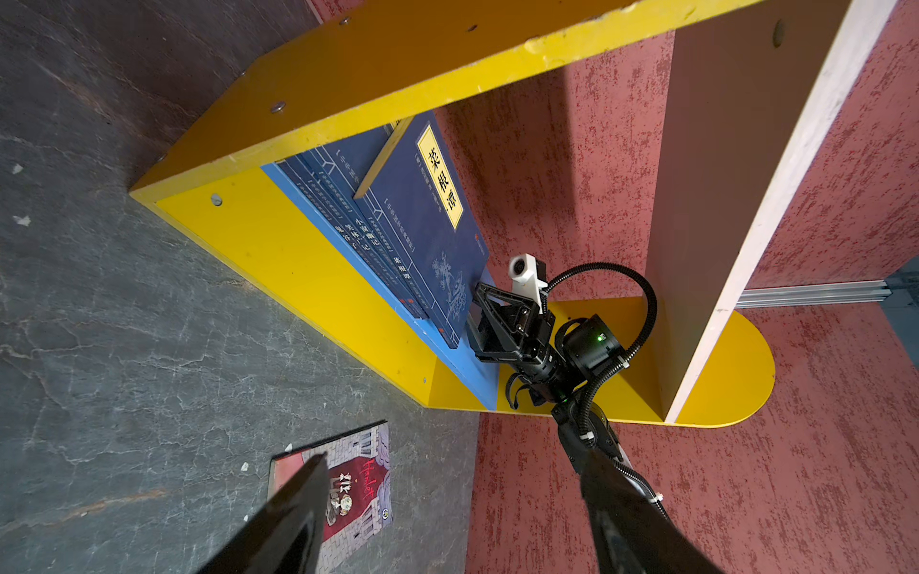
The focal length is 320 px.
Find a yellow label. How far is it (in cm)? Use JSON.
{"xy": [429, 148], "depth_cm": 28.9}
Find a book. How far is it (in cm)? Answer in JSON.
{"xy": [359, 509], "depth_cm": 43.1}
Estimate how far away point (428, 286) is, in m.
0.297
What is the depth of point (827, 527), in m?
0.618
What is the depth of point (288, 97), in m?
0.213
